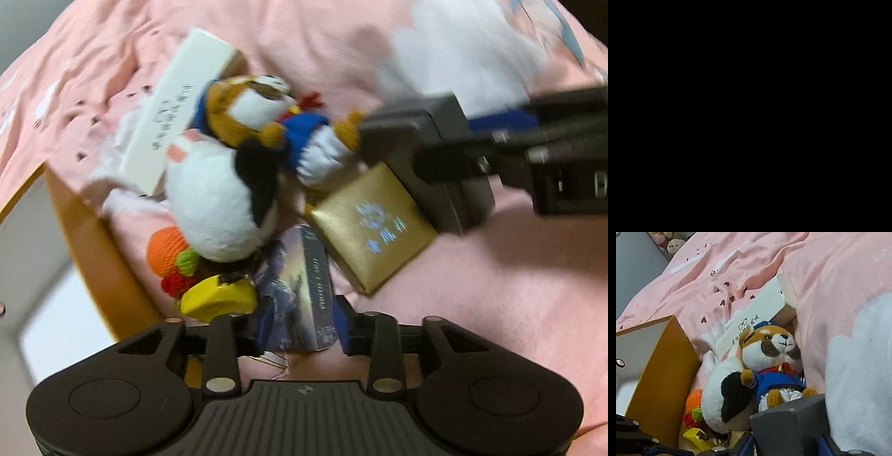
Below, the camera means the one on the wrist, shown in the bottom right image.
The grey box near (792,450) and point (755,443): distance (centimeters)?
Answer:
2.1 centimeters
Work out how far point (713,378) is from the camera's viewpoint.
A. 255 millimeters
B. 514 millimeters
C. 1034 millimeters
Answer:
A
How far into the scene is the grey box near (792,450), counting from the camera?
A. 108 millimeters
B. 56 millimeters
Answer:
A
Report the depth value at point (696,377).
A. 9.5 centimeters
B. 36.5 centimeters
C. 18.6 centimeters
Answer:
B
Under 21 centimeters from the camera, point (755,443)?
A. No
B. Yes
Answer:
B
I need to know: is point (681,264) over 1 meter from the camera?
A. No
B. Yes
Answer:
A
